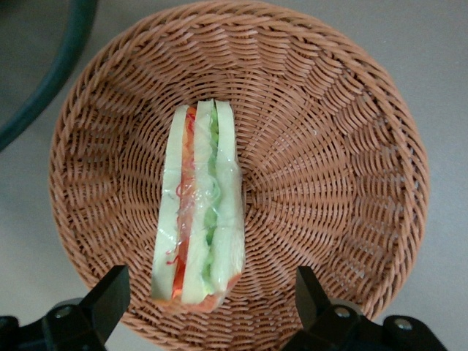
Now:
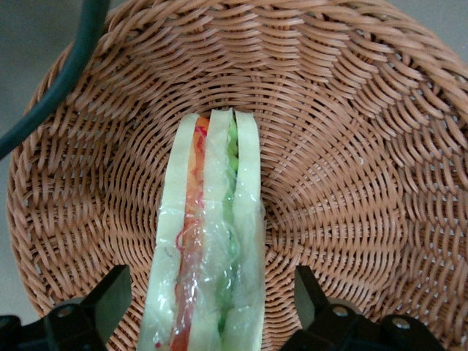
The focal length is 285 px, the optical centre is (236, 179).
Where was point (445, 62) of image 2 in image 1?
[354, 54]
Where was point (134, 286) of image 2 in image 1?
[147, 249]
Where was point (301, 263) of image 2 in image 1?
[276, 217]
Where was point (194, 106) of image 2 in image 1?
[185, 100]
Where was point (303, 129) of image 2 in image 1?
[269, 111]
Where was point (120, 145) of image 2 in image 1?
[130, 134]
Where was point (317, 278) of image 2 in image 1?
[290, 228]
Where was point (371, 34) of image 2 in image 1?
[303, 38]
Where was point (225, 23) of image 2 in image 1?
[202, 37]
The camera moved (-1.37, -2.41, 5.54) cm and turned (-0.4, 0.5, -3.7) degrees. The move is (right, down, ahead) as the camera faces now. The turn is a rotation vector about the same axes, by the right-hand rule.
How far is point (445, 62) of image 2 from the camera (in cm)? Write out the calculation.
In image 1: (354, 54)
Lens distortion: small
Corrected for the turn = (354, 54) rotated by (0.4, -0.5, 3.7) degrees = (359, 60)
Disparity in x = 359 − 445 = -86 px
Pixels from centre = 359 − 236 = 123 px
Depth = (focal length × move right − pixels from centre × move ahead) / disparity = (285 × (-1.37) − 123 × 5.54) / (-86) = (-390.45 − 681.42) / (-86) = -1071.87 / (-86) = 12.5 cm
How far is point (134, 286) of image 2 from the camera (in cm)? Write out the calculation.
In image 1: (147, 249)
Lens distortion: small
Corrected for the turn = (147, 249) rotated by (0.4, -0.5, 3.7) degrees = (140, 241)
Disparity in y = 241 − 286 = -45 px
Pixels from centre = 241 − 179 = 62 px
Depth = (focal length × move down − pixels from centre × move ahead) / disparity = (285 × (-2.41) − 62 × 5.54) / (-45) = (-686.85 − 343.48) / (-45) = -1030.33 / (-45) = 22.9 cm
